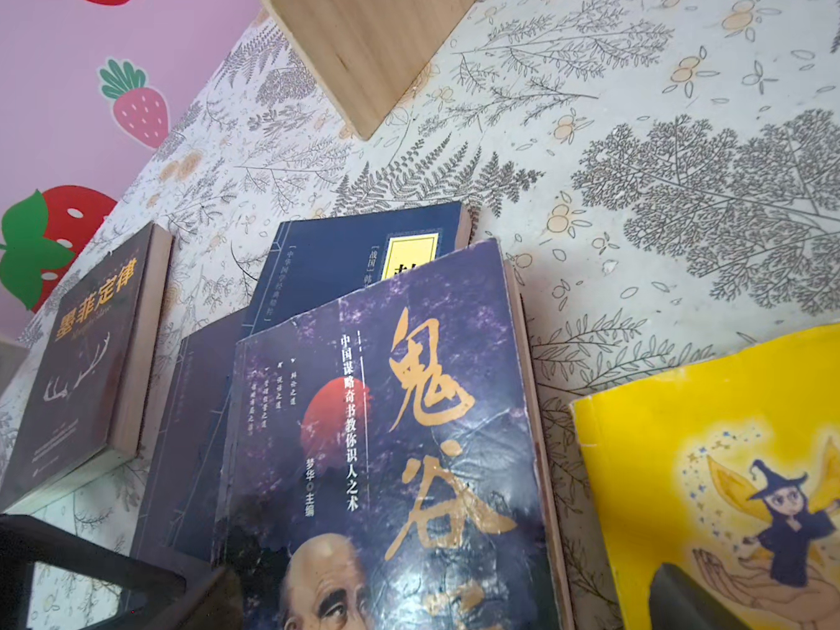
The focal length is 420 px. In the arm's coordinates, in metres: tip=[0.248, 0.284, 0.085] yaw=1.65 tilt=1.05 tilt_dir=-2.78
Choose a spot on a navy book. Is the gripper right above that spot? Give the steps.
Navy book: pixel (388, 511)
Going straight down, the gripper lands at: (501, 597)
Gap right in the picture ≈ -0.041 m
Gap up in the picture ≈ 0.026 m
Picture right, in the arm's axes = (cos(yaw), sin(yaw)) = (cos(1.65), sin(1.65)) = (-0.079, 0.997)
Picture up, in the arm's axes = (-sin(yaw), cos(yaw)) = (-0.997, -0.079)
Move = gap right × picture right + gap up × picture up = -0.041 × (-0.079, 0.997) + 0.026 × (-0.997, -0.079) = (-0.023, -0.043) m
Target = tip + move = (0.248, 0.284) + (-0.023, -0.043) = (0.225, 0.241) m
Distance to move = √((-0.023)² + (-0.043)²) = 0.049 m
Lined up (within 0.02 m)? 0.049 ≥ 0.02, so no
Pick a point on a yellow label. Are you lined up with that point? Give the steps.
Yellow label: pixel (412, 250)
Going straight down, the gripper lands at: (501, 597)
Gap right in the picture ≈ -0.039 m
Gap up in the picture ≈ 0.151 m
Picture right, in the arm's axes = (cos(yaw), sin(yaw)) = (cos(1.65), sin(1.65)) = (-0.079, 0.997)
Picture up, in the arm's axes = (-sin(yaw), cos(yaw)) = (-0.997, -0.079)
Move = gap right × picture right + gap up × picture up = -0.039 × (-0.079, 0.997) + 0.151 × (-0.997, -0.079) = (-0.147, -0.051) m
Target = tip + move = (0.248, 0.284) + (-0.147, -0.051) = (0.101, 0.233) m
Distance to move = √((-0.147)² + (-0.051)²) = 0.156 m
Lined up (within 0.02 m)? 0.156 ≥ 0.02, so no
